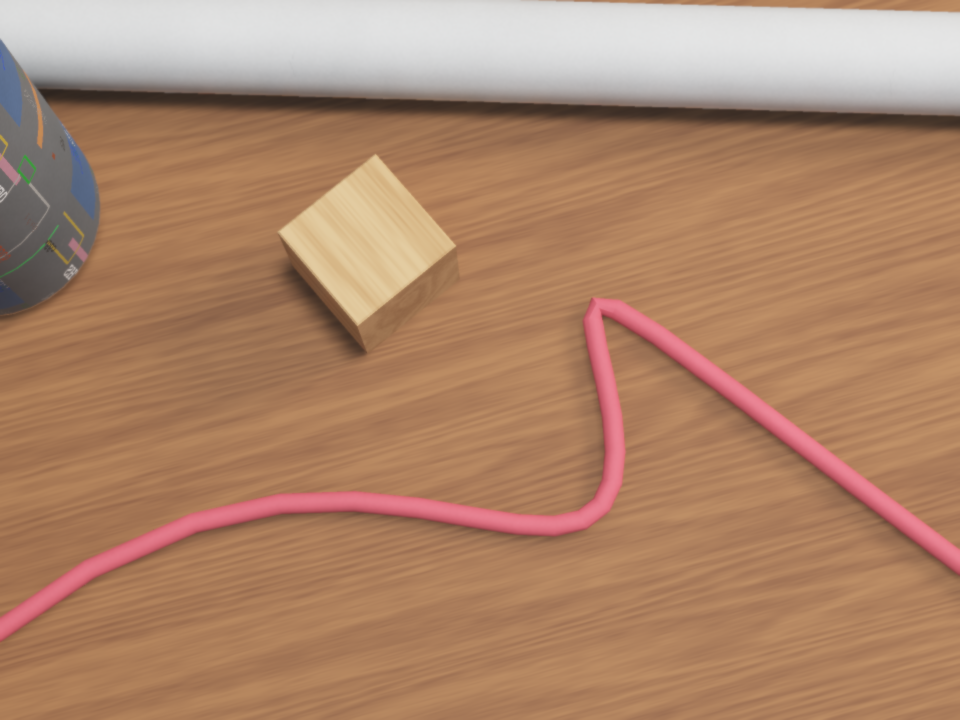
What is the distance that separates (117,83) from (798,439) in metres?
0.187

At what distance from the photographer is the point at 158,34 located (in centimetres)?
41.8

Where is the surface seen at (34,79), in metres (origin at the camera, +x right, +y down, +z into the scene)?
(-0.110, -0.069, 0.426)

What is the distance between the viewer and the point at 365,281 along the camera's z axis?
0.398 meters

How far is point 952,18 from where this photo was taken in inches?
16.40

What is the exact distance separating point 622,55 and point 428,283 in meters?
0.072

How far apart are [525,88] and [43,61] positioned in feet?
0.386

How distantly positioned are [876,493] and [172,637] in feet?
0.559

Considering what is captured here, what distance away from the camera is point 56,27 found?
1.372 ft

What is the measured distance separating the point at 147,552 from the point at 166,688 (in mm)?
32

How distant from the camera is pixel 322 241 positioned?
401 millimetres

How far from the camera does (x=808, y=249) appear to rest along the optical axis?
42.8 cm

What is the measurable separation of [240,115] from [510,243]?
0.077 meters

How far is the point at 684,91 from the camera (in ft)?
1.373

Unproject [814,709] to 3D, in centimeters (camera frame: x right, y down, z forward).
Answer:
(7.8, 8.2, 40.4)

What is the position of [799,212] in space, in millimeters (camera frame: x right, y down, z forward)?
(80, -37, 431)

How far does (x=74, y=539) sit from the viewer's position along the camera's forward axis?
416 mm

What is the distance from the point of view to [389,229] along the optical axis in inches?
15.78
